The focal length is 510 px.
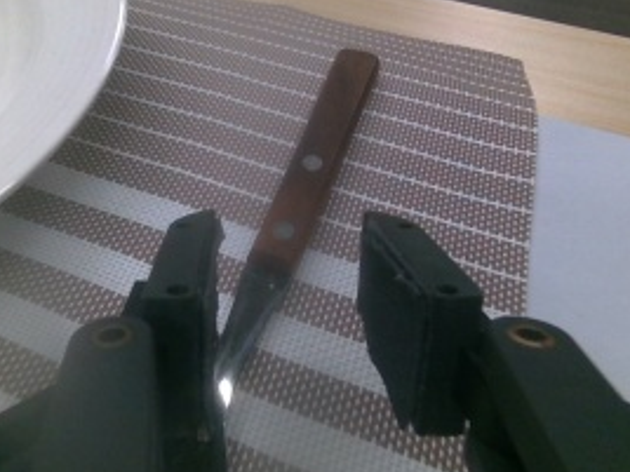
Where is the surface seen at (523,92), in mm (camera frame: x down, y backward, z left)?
(-55, -207, -79)

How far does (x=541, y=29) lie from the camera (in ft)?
0.858

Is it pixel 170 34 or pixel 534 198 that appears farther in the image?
pixel 170 34

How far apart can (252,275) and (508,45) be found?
7.22 inches

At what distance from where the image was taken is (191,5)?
0.728 ft

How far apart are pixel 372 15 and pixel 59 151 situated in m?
0.166

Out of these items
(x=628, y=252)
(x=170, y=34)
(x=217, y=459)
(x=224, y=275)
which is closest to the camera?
(x=217, y=459)

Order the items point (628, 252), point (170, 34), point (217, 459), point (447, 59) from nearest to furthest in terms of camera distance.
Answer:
point (217, 459), point (628, 252), point (170, 34), point (447, 59)

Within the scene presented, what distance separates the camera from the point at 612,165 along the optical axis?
181mm

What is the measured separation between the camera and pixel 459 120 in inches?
7.35

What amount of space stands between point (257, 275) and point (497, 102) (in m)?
0.118

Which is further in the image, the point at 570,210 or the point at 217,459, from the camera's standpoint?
the point at 570,210

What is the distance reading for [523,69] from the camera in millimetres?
230

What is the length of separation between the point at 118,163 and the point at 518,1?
4.300 feet

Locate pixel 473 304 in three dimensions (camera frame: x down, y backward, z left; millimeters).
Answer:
(9, -72, -21)

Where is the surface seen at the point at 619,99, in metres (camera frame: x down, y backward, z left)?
(-0.057, -0.229, -0.125)

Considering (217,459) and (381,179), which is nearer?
(217,459)

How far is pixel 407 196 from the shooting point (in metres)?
0.164

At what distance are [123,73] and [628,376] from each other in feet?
0.596

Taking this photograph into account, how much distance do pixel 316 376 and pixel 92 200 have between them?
0.084 m

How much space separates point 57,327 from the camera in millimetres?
124

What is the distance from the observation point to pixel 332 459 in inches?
4.57

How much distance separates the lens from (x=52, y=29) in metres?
0.149
